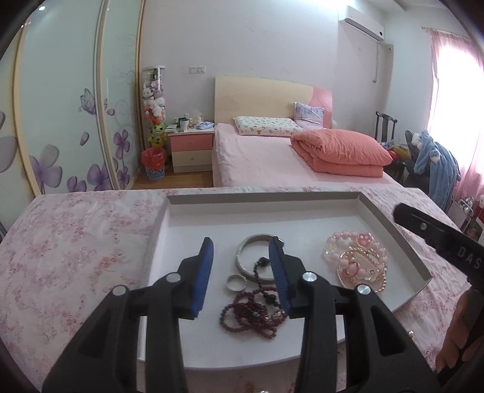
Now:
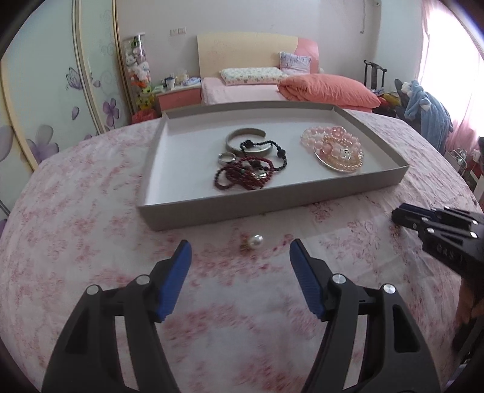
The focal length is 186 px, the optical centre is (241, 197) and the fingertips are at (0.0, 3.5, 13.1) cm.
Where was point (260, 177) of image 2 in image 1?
[274, 317]
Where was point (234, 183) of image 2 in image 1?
[244, 328]
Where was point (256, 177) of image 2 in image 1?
[269, 320]
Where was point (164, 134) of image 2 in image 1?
[164, 226]
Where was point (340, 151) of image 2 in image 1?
[365, 272]
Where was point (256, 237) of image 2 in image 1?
[262, 392]
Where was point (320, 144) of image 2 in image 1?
[345, 263]
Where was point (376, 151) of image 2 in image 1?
[400, 257]
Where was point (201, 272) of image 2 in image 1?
out of view
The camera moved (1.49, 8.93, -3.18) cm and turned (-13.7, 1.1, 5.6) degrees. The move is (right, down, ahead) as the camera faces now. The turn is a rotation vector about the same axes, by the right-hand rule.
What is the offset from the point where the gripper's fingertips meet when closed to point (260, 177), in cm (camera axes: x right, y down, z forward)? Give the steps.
In image 1: (274, 317)
Lens distortion: too large to triangulate
Depth by eye ≈ 19.1 cm
Right of the camera = (x - centre x) · depth / focal length = (260 - 241) · 19.1 / 186 = 2.0 cm
Down from the camera = (y - centre y) · depth / focal length = (177 - 197) · 19.1 / 186 = -2.1 cm
Offset = (right, down, depth) - fingertips = (2.0, -2.1, 19.1) - (0.0, 3.5, 13.1) = (2.0, -5.6, 6.0) cm
Would closing now pinch that exact spot? no
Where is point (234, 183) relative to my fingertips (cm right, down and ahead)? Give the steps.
In image 1: (244, 328)
Lens distortion: too large to triangulate
Depth by eye ≈ 18.4 cm
Right of the camera = (x - centre x) · depth / focal length = (234 - 241) · 18.4 / 186 = -0.7 cm
Down from the camera = (y - centre y) · depth / focal length = (183 - 197) · 18.4 / 186 = -1.4 cm
Offset = (right, down, depth) - fingertips = (-0.7, -1.4, 18.4) - (0.0, 3.5, 13.1) = (-0.7, -4.9, 5.3) cm
Would closing now pinch that exact spot? no
